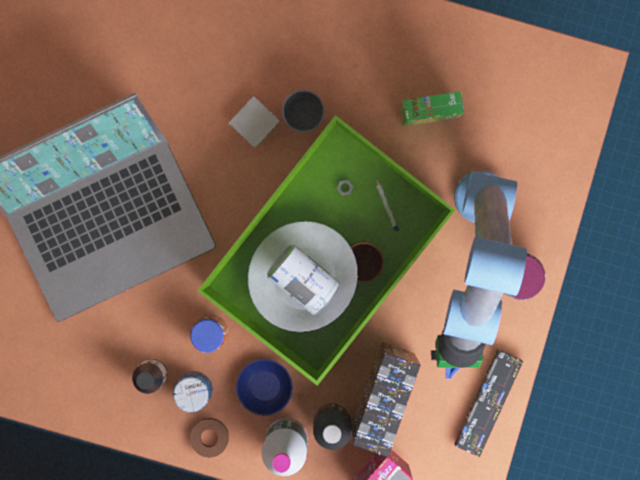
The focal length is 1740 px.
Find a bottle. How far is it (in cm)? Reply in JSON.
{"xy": [332, 426], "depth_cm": 296.9}
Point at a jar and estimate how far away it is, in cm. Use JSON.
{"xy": [192, 391], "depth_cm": 303.8}
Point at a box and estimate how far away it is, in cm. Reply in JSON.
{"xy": [254, 122], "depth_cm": 309.1}
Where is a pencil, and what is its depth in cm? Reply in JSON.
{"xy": [387, 206], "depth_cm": 311.4}
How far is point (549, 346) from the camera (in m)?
3.84
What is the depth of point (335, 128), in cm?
312.0
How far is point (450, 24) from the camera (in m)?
3.12
